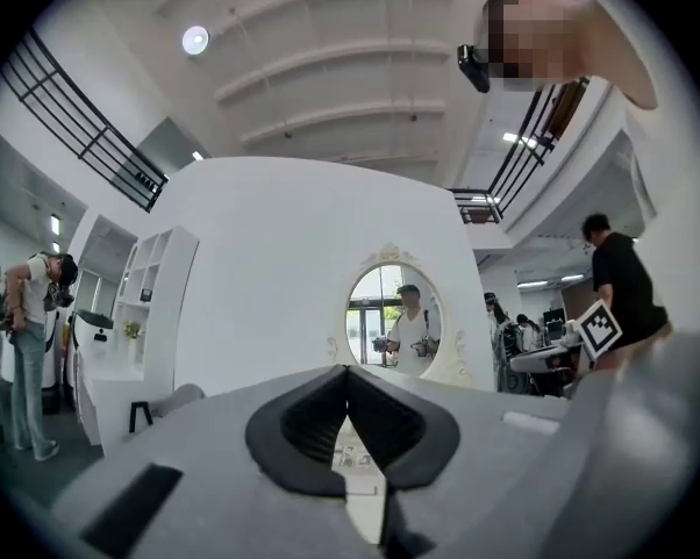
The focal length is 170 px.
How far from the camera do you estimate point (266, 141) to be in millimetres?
3952

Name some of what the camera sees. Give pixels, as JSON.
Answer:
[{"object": "mirror", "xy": [393, 327]}]

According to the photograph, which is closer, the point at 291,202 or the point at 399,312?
the point at 399,312

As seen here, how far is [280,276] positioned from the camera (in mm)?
956

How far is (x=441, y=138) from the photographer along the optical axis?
12.629ft

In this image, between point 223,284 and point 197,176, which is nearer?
point 223,284

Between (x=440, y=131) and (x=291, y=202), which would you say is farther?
(x=440, y=131)

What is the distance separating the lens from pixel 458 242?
2.900ft

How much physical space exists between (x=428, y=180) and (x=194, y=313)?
22.051 feet

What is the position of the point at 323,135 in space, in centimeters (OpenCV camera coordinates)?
(-69.8, -396.8, 397.8)

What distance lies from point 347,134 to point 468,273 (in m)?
5.098

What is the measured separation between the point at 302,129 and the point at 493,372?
5.796m

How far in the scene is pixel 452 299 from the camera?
30.95 inches

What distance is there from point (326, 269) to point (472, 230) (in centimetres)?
292.7

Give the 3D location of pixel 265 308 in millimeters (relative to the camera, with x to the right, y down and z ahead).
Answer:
(-466, 162, 905)

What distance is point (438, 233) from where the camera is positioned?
915 mm

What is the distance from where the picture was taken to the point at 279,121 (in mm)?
3479

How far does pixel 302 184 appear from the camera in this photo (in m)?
1.200
